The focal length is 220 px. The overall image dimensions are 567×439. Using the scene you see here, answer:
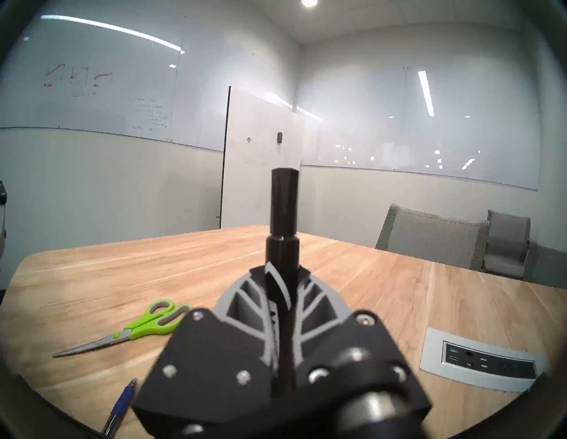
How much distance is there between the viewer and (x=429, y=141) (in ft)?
6.790

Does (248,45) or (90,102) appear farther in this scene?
(248,45)

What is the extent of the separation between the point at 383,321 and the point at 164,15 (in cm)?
248.3

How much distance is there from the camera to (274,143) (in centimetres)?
249.6

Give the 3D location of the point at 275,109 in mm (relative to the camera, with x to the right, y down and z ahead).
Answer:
(-49, -1181, 2384)

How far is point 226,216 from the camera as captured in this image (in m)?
2.141

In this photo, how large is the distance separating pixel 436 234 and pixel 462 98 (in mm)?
1994

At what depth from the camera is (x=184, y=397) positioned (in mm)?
44

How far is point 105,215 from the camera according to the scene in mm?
1507

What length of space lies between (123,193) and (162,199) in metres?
0.326

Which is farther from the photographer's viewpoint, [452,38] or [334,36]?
[334,36]

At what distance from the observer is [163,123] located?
173.0 cm

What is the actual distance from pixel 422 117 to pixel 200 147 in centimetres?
232.8

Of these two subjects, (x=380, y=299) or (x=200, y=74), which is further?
(x=200, y=74)

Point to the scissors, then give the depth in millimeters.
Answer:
(138, 327), 261 millimeters

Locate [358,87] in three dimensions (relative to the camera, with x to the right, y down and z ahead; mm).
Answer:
(959, -1542, 2490)

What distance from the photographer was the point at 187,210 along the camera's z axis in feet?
6.726

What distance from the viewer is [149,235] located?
180.3 cm
